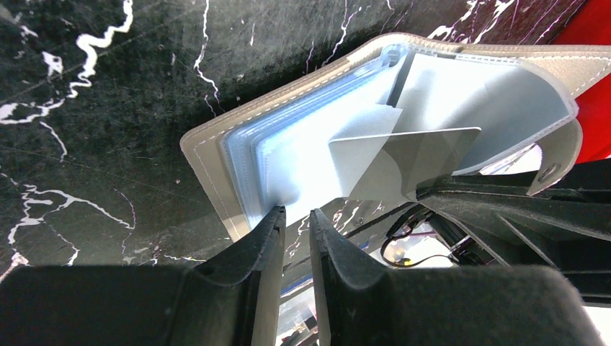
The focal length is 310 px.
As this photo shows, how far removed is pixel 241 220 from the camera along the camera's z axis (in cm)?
14.4

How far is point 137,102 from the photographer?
0.078 m

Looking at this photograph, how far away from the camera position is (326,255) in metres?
0.087

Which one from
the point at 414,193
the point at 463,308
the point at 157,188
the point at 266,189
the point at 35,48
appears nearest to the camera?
the point at 463,308

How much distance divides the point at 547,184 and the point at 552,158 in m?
0.012

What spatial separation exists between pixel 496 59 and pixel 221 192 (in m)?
0.108

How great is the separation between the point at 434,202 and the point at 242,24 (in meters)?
0.137

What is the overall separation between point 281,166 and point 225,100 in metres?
0.039

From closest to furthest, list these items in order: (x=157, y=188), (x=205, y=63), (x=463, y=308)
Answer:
(x=463, y=308), (x=205, y=63), (x=157, y=188)

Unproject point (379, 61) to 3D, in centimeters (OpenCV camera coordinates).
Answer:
(2.8, -4.0, 10.9)

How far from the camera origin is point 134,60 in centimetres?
6.9

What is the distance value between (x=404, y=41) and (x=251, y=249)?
85 mm

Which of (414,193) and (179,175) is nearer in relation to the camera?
(179,175)

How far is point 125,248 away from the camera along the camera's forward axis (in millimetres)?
122

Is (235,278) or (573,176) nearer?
(235,278)

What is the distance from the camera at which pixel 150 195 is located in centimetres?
10.7

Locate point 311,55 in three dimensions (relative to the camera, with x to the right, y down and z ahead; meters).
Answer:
(0.004, -0.038, 0.099)

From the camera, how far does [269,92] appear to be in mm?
99

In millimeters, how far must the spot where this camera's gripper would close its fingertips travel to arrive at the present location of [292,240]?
87

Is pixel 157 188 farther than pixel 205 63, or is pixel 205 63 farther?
pixel 157 188

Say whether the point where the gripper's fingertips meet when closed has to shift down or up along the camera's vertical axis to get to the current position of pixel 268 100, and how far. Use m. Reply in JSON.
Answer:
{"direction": "up", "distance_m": 0.041}

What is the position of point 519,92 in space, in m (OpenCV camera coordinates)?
(0.080, -0.030, 0.112)

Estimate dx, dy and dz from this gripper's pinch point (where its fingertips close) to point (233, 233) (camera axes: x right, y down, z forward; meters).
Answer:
(-0.030, 0.011, 0.004)

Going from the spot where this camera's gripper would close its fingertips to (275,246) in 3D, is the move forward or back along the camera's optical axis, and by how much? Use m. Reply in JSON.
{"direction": "back", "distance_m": 0.032}

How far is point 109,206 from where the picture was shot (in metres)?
0.100

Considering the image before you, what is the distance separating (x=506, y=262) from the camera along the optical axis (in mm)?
177

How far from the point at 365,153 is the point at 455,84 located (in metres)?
0.045
